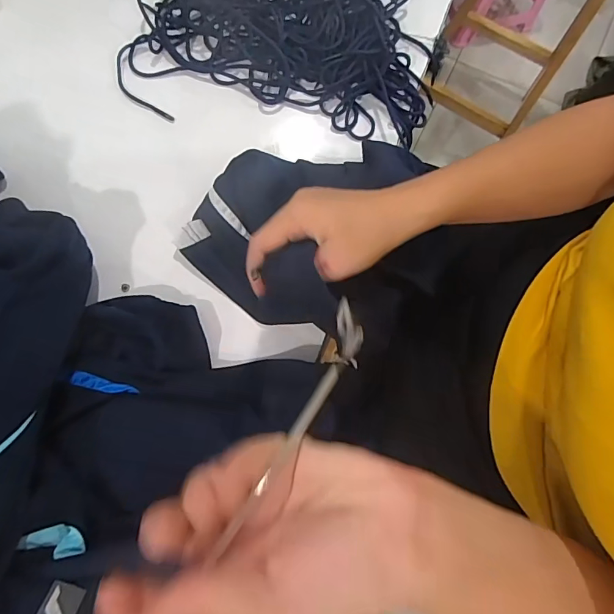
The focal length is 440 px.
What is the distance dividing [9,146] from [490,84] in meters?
1.38

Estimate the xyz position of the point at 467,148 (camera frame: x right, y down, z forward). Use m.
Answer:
(0.489, -0.501, 1.320)

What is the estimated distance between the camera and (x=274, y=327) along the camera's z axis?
459 millimetres

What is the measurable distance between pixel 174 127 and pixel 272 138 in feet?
0.38

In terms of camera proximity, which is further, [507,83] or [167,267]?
[507,83]

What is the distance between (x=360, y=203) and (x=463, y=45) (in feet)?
4.57

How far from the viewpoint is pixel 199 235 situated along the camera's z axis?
1.492 feet

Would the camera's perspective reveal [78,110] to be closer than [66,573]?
No

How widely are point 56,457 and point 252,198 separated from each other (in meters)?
0.28

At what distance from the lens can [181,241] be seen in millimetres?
449

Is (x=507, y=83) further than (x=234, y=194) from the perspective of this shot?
Yes

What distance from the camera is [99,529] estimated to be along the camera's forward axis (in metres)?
0.38

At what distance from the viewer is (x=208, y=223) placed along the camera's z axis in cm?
45.7

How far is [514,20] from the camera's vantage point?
1.32 metres

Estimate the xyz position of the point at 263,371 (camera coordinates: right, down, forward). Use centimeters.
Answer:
(-4.6, 5.8, 43.9)

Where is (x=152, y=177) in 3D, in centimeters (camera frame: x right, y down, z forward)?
(-17.7, -14.8, 46.7)

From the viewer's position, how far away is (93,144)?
465mm

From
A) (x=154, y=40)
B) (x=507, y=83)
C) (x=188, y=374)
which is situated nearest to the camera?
(x=188, y=374)

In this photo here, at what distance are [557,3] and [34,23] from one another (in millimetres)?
1550

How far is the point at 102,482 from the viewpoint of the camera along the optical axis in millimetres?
392

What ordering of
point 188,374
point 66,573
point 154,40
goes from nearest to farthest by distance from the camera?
point 66,573 → point 188,374 → point 154,40

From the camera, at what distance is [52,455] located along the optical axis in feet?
1.27

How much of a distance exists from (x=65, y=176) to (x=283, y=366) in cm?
32.7
